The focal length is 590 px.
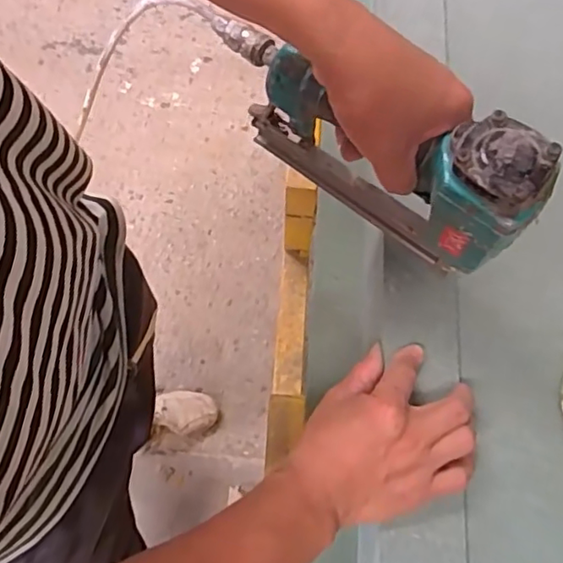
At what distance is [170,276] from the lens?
4.314 ft

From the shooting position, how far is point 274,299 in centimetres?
130.4

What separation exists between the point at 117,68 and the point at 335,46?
4.350ft

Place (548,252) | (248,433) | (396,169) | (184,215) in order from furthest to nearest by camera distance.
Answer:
1. (184,215)
2. (248,433)
3. (548,252)
4. (396,169)

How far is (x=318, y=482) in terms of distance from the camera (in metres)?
0.396

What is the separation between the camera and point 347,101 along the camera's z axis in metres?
0.337

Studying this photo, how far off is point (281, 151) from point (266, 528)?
0.964 ft

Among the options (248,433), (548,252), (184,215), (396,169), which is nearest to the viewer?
(396,169)

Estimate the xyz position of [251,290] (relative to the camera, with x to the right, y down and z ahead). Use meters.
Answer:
(-0.067, 0.018, 1.309)

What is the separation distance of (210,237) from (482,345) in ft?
3.076

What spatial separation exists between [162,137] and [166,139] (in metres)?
0.013

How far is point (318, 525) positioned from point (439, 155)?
246 millimetres

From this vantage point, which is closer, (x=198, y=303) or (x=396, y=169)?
(x=396, y=169)

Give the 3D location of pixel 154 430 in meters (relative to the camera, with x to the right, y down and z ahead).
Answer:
(-0.239, 0.278, 1.128)

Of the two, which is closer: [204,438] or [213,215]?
[204,438]

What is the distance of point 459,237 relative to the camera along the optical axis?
37.9 cm

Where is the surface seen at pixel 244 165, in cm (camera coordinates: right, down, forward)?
(-8.9, -28.3, 141.3)

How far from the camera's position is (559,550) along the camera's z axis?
43.0 cm

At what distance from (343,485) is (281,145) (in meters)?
0.271

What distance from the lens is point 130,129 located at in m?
1.440

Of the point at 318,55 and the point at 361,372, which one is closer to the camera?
the point at 318,55

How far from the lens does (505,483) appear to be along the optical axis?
445 mm

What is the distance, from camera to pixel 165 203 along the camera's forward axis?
137.1 cm
